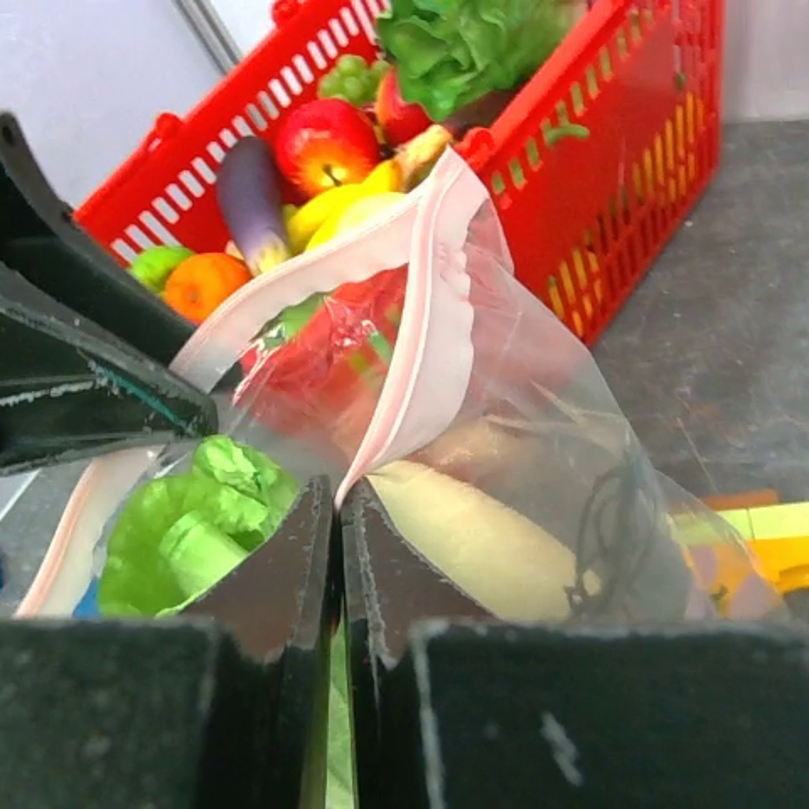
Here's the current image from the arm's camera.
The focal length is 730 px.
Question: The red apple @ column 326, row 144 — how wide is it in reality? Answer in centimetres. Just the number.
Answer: 8

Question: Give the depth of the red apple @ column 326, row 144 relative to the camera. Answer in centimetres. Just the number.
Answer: 53

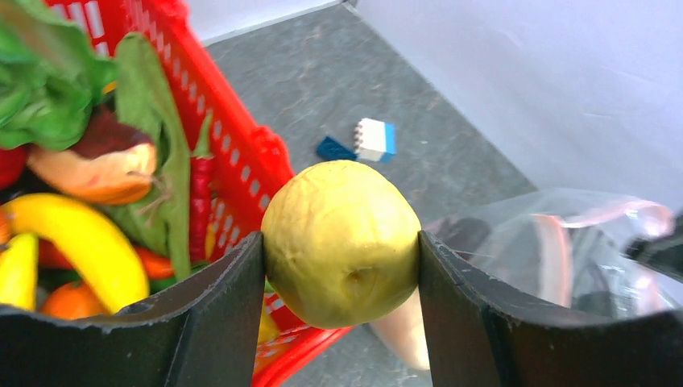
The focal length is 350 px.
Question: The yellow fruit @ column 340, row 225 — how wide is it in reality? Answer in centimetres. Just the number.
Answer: 6

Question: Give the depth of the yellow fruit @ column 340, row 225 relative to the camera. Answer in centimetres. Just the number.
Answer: 12

